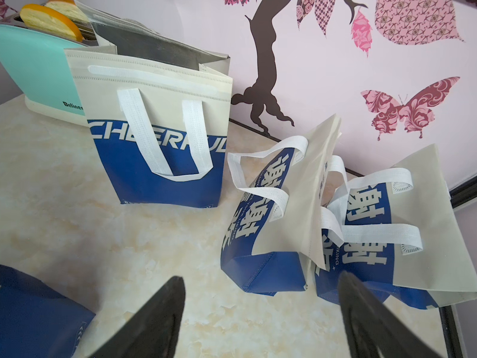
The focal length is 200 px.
Physically, the takeout bag at (158, 107) is about 0.285 metres in length.
Between the white handle strap at (130, 96) and the toaster at (28, 50), the one closer to the camera is the white handle strap.
